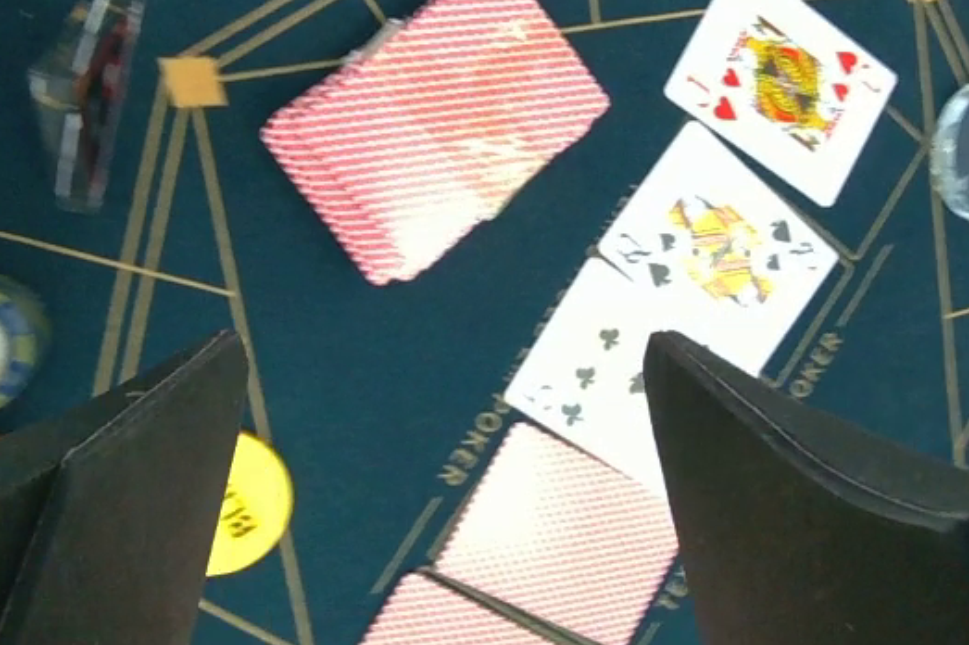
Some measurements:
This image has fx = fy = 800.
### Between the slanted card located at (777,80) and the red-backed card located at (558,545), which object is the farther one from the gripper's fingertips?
slanted card

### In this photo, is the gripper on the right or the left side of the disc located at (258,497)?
right

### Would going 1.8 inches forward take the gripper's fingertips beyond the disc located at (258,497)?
Yes.

